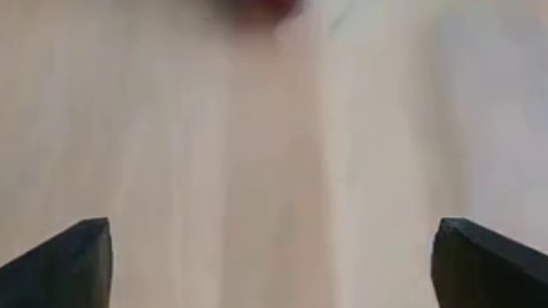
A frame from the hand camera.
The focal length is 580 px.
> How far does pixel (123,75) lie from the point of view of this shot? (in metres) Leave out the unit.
0.258
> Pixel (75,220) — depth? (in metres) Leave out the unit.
0.219
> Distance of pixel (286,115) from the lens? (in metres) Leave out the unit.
0.272
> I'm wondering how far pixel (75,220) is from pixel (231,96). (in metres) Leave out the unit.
0.093
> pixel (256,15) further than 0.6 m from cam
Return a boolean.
false
